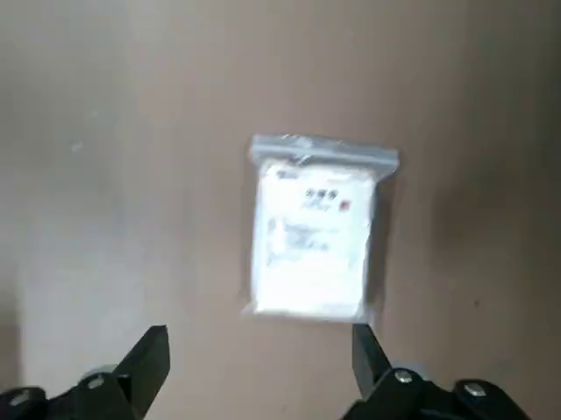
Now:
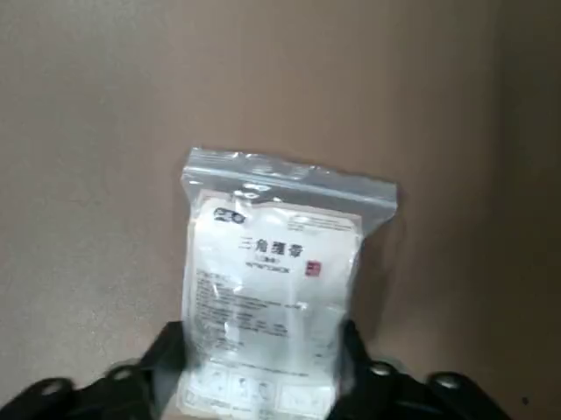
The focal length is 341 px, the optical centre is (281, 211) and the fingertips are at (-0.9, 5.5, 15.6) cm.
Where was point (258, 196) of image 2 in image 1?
[304, 161]
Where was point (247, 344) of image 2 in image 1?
[303, 258]
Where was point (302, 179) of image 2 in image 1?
[333, 149]
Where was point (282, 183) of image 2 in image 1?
[320, 152]
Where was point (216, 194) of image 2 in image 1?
[276, 162]
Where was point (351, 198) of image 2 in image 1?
[367, 159]
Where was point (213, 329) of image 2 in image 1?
[279, 251]
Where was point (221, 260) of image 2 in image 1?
[282, 204]
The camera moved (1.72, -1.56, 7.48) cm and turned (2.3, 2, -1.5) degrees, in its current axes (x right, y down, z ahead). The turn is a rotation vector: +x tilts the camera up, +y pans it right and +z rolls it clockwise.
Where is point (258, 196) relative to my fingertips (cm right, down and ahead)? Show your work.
Same point in image 1: (304, 161)
Lens distortion: small
With the camera's turn undone = (304, 161) rotated by (-2.3, -2, 1.5) degrees = (293, 175)
Disparity in x = 293 - 258 = 35 px
Pixels from centre = 293 - 281 = 12 px
Depth = (focal length * move right - pixels from centre * move ahead) / disparity = (341 * 1.72 - 12 * 7.48) / 35 = (586.52 - 89.76) / 35 = 496.76 / 35 = 14.2 cm
Right of the camera = (x - centre x) * depth / focal length = (258 - 281) * 14.2 / 341 = -1.0 cm
Down from the camera = (y - centre y) * depth / focal length = (196 - 211) * 14.2 / 341 = -0.6 cm
Offset = (right, down, depth) - fingertips = (-1.0, -0.6, 14.2) - (-0.9, 5.5, 15.6) = (-0.1, -6.1, -1.4) cm
Between the fingers? no
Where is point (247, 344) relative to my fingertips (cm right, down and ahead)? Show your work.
Same point in image 1: (303, 258)
Lens distortion: small
With the camera's turn undone = (303, 258) rotated by (-2.3, -2, 1.5) degrees = (290, 272)
Disparity in y = 272 - 344 = -72 px
Pixels from centre = 272 - 211 = 61 px
Depth = (focal length * move down - pixels from centre * move ahead) / disparity = (341 * (-1.56) - 61 * 7.48) / (-72) = (-531.96 - 456.28) / (-72) = -988.24 / (-72) = 13.7 cm
Right of the camera = (x - centre x) * depth / focal length = (247 - 281) * 13.7 / 341 = -1.4 cm
Down from the camera = (y - centre y) * depth / focal length = (344 - 211) * 13.7 / 341 = 5.3 cm
Offset = (right, down, depth) - fingertips = (-1.4, 5.3, 13.7) - (-0.9, 5.5, 15.6) = (-0.5, -0.2, -1.9) cm
Between the fingers? yes
